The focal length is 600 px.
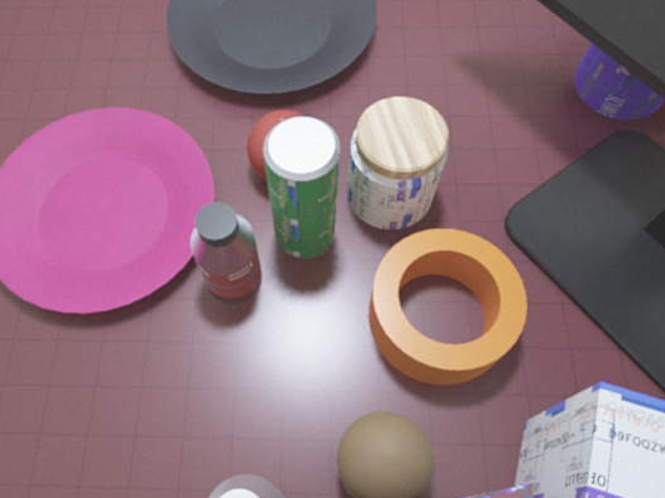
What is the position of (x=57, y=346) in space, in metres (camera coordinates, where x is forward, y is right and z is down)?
(0.482, -0.229, 0.082)

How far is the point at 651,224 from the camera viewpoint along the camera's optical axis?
521mm

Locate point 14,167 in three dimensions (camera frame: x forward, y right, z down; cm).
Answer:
(53.4, -29.5, -7.6)

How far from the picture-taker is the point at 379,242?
0.53 m

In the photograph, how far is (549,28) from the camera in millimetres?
641

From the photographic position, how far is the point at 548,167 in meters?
0.57

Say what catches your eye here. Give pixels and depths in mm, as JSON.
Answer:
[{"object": "plate", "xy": [272, 15], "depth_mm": 639}, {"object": "can", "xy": [303, 184], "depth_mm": 409}, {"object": "jar", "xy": [396, 162], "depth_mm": 454}]

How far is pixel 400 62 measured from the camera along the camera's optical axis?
2.030 feet

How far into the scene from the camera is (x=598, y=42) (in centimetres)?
44.9

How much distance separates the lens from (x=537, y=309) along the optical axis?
50.9cm

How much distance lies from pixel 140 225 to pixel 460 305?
0.29 meters

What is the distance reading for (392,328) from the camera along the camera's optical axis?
44.8 cm
